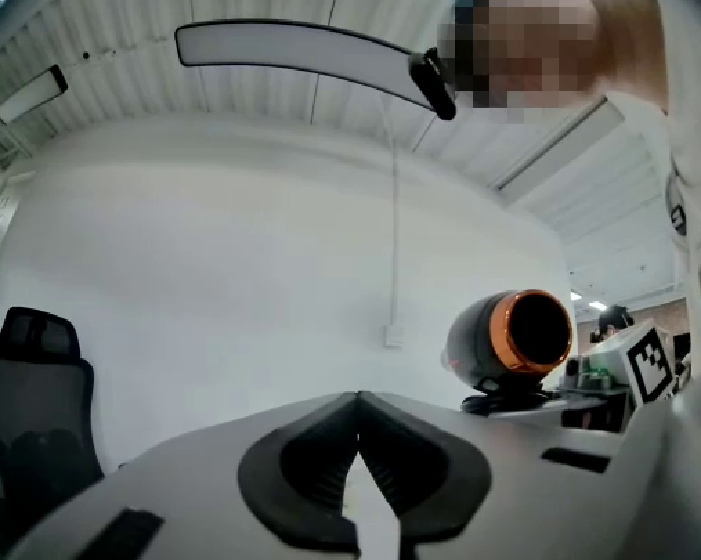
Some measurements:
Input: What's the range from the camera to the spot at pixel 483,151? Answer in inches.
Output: 47.2 inches
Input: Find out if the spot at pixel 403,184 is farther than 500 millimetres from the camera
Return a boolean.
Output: True
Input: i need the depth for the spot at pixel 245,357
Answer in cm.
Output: 70.7 centimetres
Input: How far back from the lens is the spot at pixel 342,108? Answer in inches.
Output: 42.9 inches
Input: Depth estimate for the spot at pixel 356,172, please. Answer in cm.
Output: 112.8 centimetres
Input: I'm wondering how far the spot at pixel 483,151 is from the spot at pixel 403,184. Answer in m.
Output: 0.693 metres
